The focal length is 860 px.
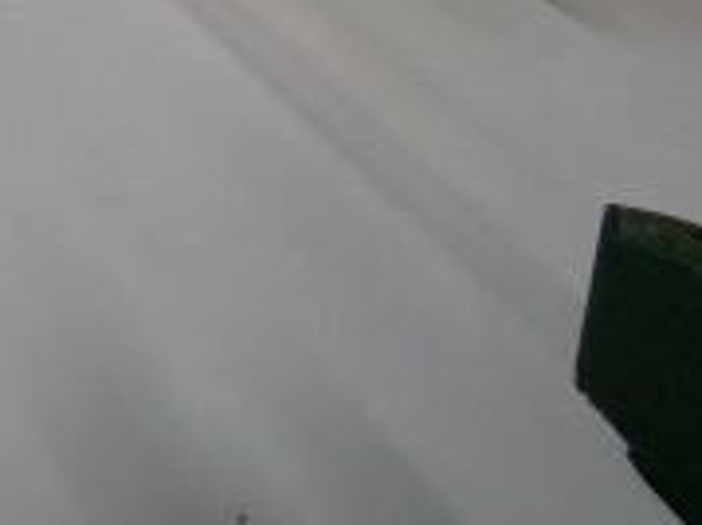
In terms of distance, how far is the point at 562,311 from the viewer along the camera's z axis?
15.5 centimetres

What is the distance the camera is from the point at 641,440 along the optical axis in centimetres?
9.2

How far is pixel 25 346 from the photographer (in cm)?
14.4

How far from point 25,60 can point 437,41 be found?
91mm

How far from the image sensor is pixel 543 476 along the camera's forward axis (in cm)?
14.0

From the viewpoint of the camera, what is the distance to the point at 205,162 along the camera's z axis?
16.7cm

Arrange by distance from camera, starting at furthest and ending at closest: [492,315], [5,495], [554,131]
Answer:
[554,131], [492,315], [5,495]

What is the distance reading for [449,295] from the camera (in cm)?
15.5

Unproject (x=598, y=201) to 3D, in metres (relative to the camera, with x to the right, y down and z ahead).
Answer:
(0.044, -0.012, 0.168)

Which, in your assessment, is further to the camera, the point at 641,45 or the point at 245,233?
the point at 641,45

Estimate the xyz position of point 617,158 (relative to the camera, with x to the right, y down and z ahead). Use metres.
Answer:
(0.049, -0.020, 0.173)

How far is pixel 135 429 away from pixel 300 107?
74 mm

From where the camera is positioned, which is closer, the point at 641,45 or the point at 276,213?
the point at 276,213

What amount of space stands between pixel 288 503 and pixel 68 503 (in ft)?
0.112

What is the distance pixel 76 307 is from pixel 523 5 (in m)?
0.117

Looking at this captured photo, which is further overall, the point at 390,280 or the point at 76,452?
the point at 390,280

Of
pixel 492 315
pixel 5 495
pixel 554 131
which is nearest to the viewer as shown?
pixel 5 495

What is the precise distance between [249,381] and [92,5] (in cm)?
10.2

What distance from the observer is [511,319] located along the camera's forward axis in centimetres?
15.4

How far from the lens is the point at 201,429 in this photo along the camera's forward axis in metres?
0.140

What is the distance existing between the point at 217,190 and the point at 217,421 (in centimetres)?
4.7

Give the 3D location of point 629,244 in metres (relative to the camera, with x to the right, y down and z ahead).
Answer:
(0.025, -0.002, 0.087)

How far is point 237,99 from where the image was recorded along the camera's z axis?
0.579ft
